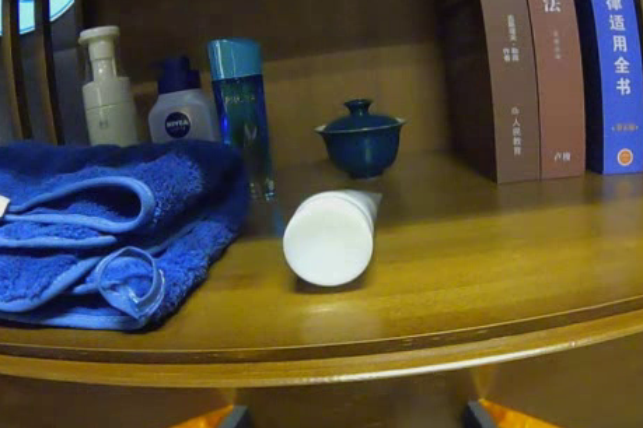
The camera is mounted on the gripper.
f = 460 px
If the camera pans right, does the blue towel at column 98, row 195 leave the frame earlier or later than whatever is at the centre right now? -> Earlier.
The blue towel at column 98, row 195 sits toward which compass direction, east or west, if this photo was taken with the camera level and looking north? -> West.
